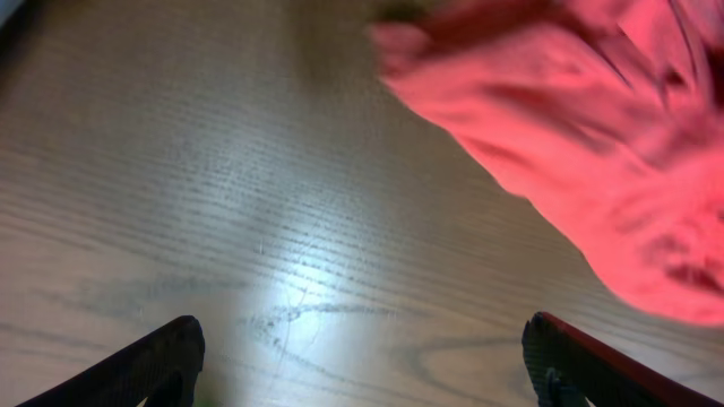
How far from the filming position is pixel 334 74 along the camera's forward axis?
0.628 ft

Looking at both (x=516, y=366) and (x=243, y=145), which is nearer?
(x=243, y=145)

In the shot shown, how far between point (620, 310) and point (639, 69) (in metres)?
0.181

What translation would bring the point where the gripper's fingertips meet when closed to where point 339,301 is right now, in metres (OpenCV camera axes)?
(-0.016, 0.032, 0.154)

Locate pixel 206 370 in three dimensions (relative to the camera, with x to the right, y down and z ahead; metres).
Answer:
(-0.114, 0.119, 0.261)

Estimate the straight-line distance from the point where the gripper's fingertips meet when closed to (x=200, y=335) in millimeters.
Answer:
42

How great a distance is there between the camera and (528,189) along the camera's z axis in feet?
0.741

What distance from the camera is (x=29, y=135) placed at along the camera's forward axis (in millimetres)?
187

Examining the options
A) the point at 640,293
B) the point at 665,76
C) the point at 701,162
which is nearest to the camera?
the point at 665,76

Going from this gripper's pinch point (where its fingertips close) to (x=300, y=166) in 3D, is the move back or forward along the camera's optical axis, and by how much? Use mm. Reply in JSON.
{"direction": "forward", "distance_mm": 114}

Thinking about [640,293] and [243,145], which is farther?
[640,293]

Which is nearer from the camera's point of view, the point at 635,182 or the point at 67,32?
the point at 67,32

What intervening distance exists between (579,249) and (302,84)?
8.39 inches

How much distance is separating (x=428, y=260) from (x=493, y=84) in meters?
0.115

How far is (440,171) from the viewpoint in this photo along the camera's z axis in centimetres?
21.9

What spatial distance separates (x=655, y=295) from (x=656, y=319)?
33mm

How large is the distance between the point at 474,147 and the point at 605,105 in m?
0.077

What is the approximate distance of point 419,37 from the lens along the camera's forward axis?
188mm

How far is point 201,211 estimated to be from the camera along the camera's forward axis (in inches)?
8.41

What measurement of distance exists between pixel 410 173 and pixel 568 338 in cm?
14.9

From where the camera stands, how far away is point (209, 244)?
222 mm

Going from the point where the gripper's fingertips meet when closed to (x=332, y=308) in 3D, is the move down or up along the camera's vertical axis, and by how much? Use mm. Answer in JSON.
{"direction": "down", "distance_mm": 37}

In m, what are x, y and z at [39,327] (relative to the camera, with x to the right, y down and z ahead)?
(-0.208, 0.079, 0.232)

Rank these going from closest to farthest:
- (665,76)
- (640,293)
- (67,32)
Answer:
1. (67,32)
2. (665,76)
3. (640,293)

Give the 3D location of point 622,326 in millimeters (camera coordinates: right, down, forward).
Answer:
(204, 97, 288)

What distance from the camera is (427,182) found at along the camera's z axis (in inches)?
8.71

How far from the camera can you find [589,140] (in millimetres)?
212
